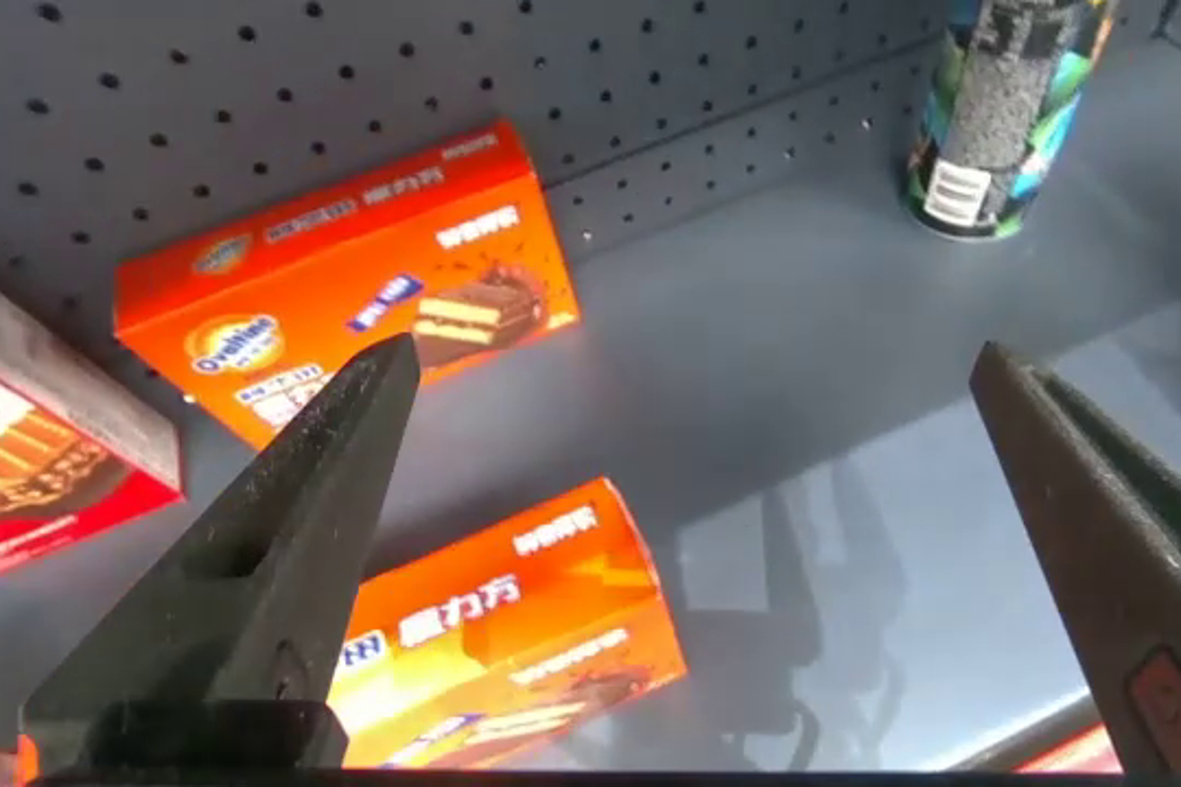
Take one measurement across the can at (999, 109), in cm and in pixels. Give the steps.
True span ≈ 6.2 cm
Edge pixels: (930, 91), (1068, 128)
Apparent span = √((1068 - 930)² + (128 - 91)²) = 143 px
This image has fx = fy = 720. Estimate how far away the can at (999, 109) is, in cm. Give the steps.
Depth = focal length · true span / apparent span = 720 · 6.2 / 143 = 31.2 cm
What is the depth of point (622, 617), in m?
0.189
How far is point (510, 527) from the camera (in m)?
0.199
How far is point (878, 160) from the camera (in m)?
0.411
